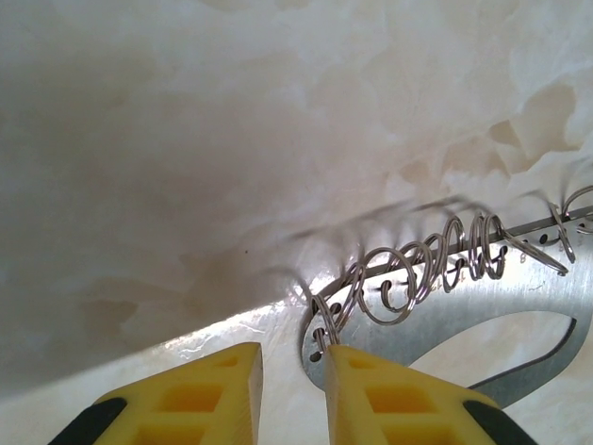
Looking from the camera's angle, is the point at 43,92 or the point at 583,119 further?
the point at 583,119

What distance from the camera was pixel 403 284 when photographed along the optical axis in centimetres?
12.6

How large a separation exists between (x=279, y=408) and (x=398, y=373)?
0.062 metres

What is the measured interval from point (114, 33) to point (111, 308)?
6.6 cm

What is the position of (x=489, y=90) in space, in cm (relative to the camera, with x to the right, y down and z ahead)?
(6.3, -4.3, 12.0)

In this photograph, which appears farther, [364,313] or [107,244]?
[364,313]

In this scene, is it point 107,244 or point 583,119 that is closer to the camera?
point 107,244

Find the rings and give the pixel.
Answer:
(420,271)

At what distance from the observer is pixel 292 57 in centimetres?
9.6

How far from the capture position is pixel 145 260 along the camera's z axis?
95mm

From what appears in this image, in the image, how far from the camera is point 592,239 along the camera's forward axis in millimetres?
156

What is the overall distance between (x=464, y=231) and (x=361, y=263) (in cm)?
4.1

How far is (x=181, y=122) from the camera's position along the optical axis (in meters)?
0.090

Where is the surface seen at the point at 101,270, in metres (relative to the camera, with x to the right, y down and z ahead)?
(-0.049, 0.012, 0.092)

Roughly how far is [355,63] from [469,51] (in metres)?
0.039

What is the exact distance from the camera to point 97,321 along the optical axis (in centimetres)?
9.4

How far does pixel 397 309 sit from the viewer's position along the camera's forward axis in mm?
128

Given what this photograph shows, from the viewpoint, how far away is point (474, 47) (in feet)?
0.376
